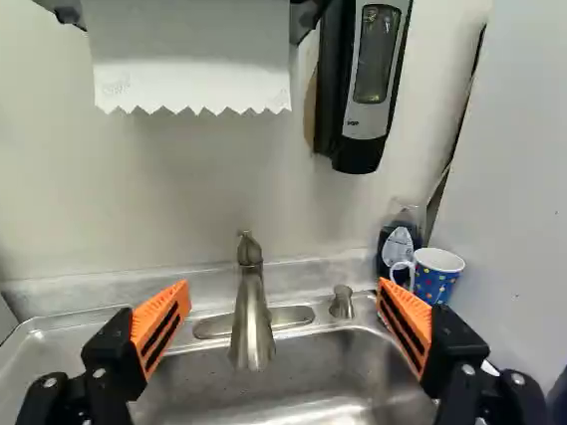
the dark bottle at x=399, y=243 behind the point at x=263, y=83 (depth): 256 mm.
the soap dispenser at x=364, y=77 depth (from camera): 380 mm.
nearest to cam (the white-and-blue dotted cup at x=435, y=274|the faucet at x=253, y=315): The faucet.
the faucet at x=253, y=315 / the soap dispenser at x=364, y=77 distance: 378 mm.
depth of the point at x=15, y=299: 456 mm.
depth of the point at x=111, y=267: 512 mm.
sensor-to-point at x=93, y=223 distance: 472 mm.
